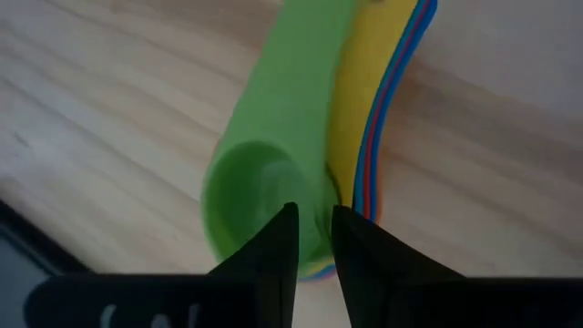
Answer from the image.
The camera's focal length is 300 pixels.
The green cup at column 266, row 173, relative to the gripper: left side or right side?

Left.

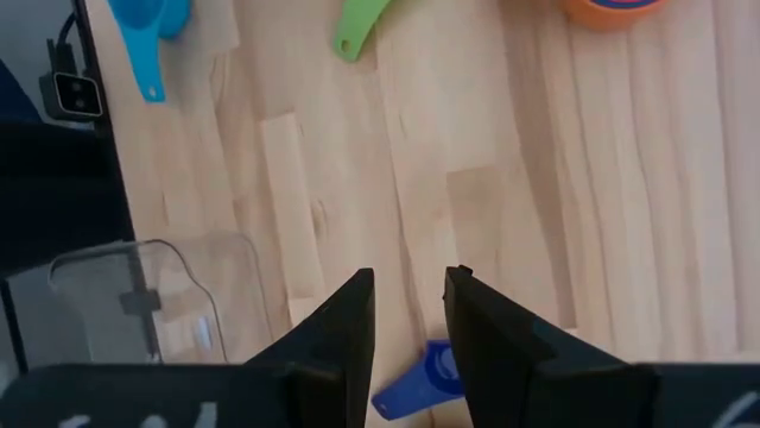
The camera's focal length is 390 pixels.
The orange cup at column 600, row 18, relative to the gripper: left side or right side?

Right.

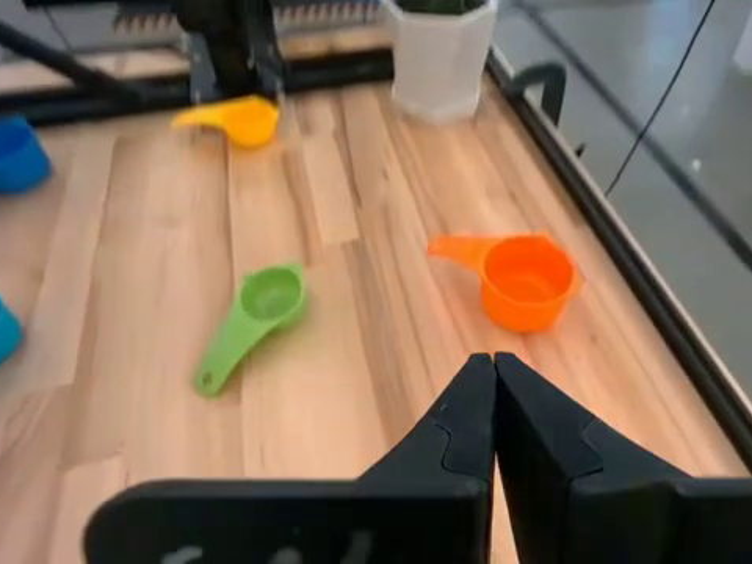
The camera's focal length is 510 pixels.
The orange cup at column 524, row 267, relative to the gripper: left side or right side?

Right.

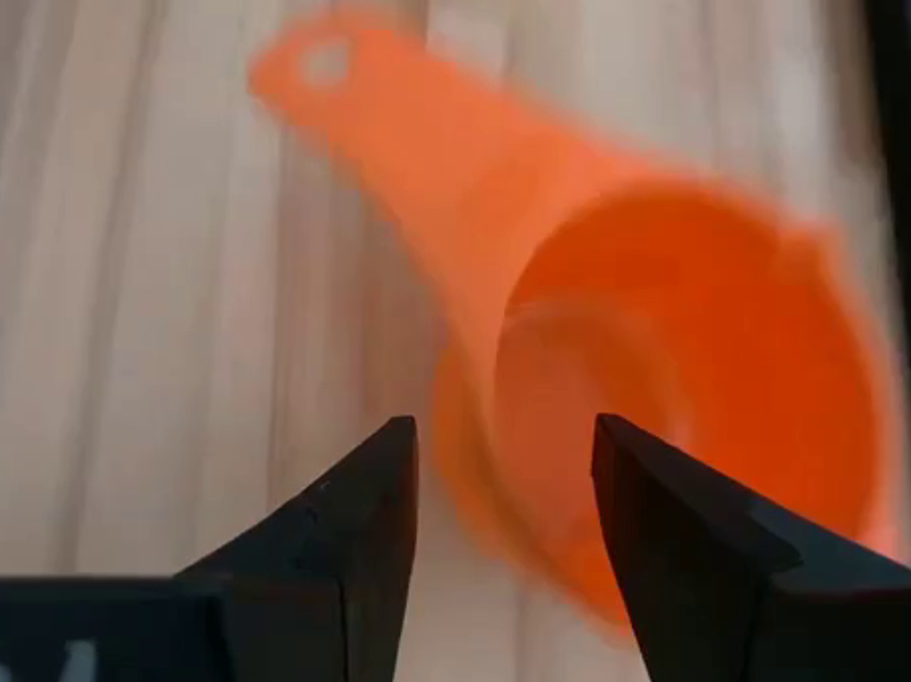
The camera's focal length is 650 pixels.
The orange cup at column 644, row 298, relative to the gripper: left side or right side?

Right.

